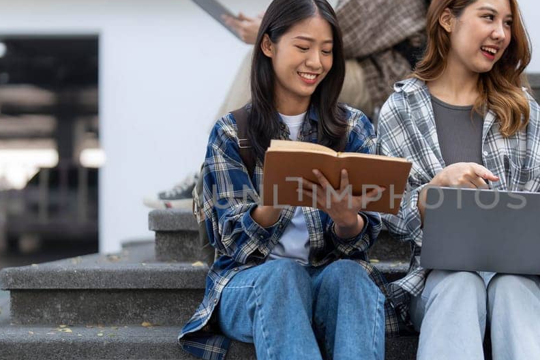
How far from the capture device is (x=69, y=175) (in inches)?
503

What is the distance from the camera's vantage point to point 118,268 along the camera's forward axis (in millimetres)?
2772

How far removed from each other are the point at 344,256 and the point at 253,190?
0.28 meters

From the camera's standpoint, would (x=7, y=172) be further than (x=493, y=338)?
Yes

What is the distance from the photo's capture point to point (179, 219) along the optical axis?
3.10 m

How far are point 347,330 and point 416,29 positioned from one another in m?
1.47

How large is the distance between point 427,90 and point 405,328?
2.05ft

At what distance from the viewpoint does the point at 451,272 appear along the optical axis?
2.20 meters

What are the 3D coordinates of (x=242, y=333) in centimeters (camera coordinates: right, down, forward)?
(-6, 36, 226)

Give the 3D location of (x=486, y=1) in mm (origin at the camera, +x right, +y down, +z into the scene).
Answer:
(551, -457, 2383)

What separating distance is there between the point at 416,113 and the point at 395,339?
23.0 inches

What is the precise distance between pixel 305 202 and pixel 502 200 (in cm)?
43

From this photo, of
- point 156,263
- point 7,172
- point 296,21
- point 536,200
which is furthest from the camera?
point 7,172

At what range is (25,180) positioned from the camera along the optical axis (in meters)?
13.6

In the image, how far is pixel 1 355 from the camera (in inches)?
100

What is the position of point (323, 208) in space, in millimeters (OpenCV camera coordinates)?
(119, 63, 2109)

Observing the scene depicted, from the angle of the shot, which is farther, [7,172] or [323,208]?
[7,172]

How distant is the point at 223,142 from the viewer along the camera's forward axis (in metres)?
2.41

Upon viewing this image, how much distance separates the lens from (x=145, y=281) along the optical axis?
2.73 m

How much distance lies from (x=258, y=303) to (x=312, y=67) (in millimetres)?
620

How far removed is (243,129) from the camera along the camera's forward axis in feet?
7.95

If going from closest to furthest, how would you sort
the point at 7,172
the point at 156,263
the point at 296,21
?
the point at 296,21, the point at 156,263, the point at 7,172
